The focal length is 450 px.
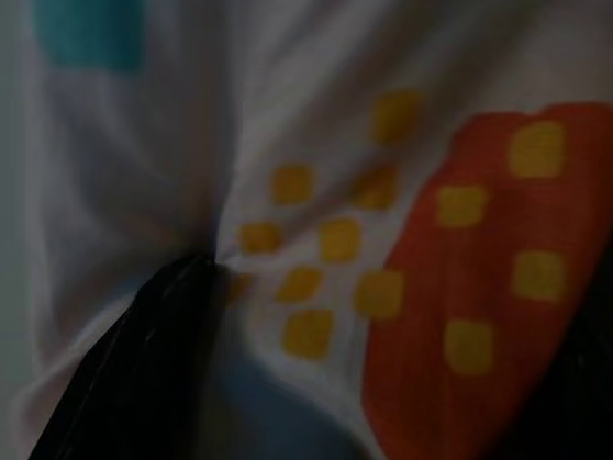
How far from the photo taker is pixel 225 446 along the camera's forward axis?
83 mm

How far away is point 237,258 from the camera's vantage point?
89 millimetres

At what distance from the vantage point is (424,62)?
0.235 ft

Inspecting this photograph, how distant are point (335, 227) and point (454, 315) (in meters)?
0.024

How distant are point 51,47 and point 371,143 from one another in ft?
0.184

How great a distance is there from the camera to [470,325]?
0.063 metres

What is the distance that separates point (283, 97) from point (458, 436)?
6.3 cm

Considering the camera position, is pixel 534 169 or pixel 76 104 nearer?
pixel 534 169

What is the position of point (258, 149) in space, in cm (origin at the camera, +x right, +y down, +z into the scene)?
(-0.9, -1.5, 8.6)

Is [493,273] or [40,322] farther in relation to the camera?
[40,322]

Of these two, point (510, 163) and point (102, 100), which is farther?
point (102, 100)

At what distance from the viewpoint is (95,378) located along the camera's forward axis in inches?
2.88

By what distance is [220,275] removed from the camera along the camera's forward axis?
0.094 meters

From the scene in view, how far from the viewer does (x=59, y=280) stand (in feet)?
0.284

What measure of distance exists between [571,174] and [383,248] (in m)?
0.029

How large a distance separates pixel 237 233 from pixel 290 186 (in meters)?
0.016

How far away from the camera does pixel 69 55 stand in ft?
0.253

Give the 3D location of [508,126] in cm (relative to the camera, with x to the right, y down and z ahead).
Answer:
(3.0, -1.5, 6.5)

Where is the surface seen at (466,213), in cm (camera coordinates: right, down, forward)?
(2.3, -0.2, 6.4)

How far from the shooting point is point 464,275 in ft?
0.212
